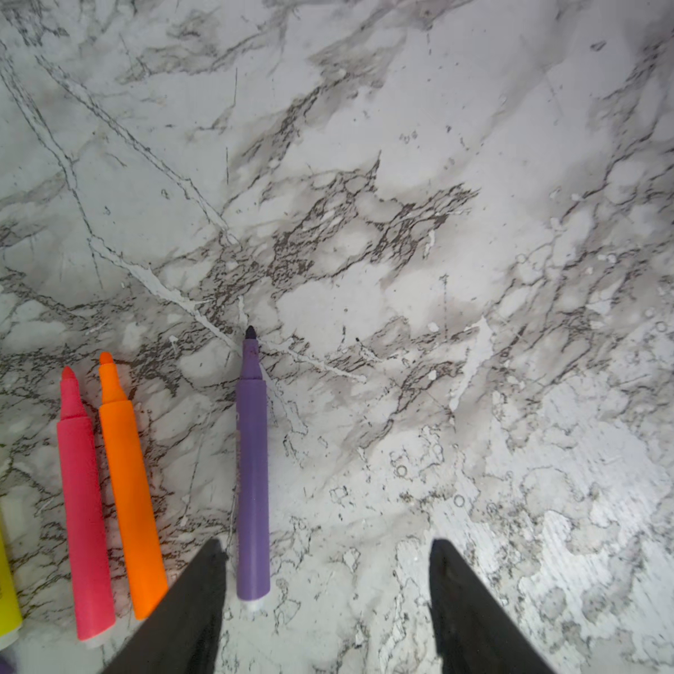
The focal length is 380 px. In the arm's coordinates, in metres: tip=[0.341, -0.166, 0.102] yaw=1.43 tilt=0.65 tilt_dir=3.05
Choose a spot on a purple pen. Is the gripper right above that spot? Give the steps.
Purple pen: at (252, 525)
Where the gripper would land: (331, 486)
Gap right in the image ≈ -0.037 m
Gap up in the image ≈ -0.013 m
Image right, in the arm's axes = (cos(yaw), sin(yaw)) = (cos(1.43), sin(1.43)) = (0.140, 0.990)
Image up, in the arm's axes = (-sin(yaw), cos(yaw)) = (-0.990, 0.140)
Move = gap right * image right + gap up * image up = -0.037 * (0.140, 0.990) + (-0.013) * (-0.990, 0.140) = (0.008, -0.038) m
Target = tip + move = (0.341, -0.166) + (0.008, -0.038) = (0.349, -0.204) m
Distance to move = sqrt(0.008^2 + (-0.038)^2) = 0.039 m
Lined up (within 0.02 m)? 0.039 >= 0.02, so no
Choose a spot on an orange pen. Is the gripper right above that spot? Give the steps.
Orange pen: at (144, 563)
Where the gripper would land: (331, 486)
Gap right in the image ≈ -0.088 m
Gap up in the image ≈ -0.030 m
Image right, in the arm's axes = (cos(yaw), sin(yaw)) = (cos(1.43), sin(1.43)) = (0.140, 0.990)
Image up, in the arm's axes = (-sin(yaw), cos(yaw)) = (-0.990, 0.140)
Move = gap right * image right + gap up * image up = -0.088 * (0.140, 0.990) + (-0.030) * (-0.990, 0.140) = (0.017, -0.091) m
Target = tip + move = (0.341, -0.166) + (0.017, -0.091) = (0.358, -0.257) m
Distance to move = sqrt(0.017^2 + (-0.091)^2) = 0.093 m
Lined up (within 0.02 m)? 0.093 >= 0.02, so no
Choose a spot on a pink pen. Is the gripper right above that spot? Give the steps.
Pink pen: at (91, 583)
Where the gripper would land: (331, 486)
Gap right in the image ≈ -0.112 m
Gap up in the image ≈ -0.038 m
Image right, in the arm's axes = (cos(yaw), sin(yaw)) = (cos(1.43), sin(1.43)) = (0.140, 0.990)
Image up, in the arm's axes = (-sin(yaw), cos(yaw)) = (-0.990, 0.140)
Move = gap right * image right + gap up * image up = -0.112 * (0.140, 0.990) + (-0.038) * (-0.990, 0.140) = (0.022, -0.116) m
Target = tip + move = (0.341, -0.166) + (0.022, -0.116) = (0.363, -0.282) m
Distance to move = sqrt(0.022^2 + (-0.116)^2) = 0.118 m
Lined up (within 0.02 m)? 0.118 >= 0.02, so no
